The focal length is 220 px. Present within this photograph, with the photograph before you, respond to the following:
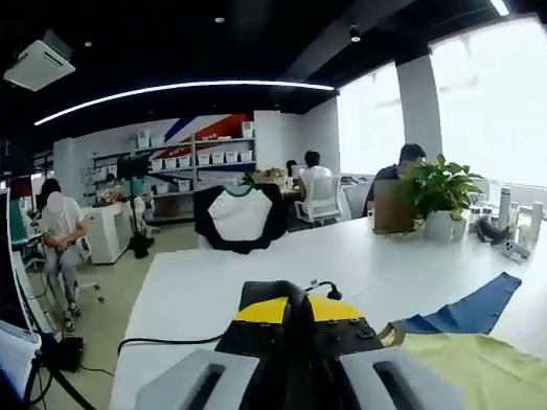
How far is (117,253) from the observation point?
8.859ft

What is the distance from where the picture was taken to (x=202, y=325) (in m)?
0.440

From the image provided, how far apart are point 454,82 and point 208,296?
3.044 metres

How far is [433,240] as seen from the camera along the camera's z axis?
75.2 cm

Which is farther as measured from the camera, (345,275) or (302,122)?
(302,122)

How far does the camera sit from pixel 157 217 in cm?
445.9

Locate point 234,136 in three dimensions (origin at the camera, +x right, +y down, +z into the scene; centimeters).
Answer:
(-96.8, -164.9, 512.1)

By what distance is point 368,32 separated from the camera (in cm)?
194.0

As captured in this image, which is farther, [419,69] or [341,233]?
[419,69]

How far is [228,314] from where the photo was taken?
19.17 inches

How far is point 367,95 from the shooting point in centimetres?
325.2

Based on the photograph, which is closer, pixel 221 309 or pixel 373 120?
pixel 221 309

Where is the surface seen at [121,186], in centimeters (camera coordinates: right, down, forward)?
(-290.1, -31.6, 344.0)

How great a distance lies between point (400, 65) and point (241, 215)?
3.097 m

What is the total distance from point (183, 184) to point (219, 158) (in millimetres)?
1015

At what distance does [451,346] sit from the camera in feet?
0.791

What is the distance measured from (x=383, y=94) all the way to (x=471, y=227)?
9.849 feet
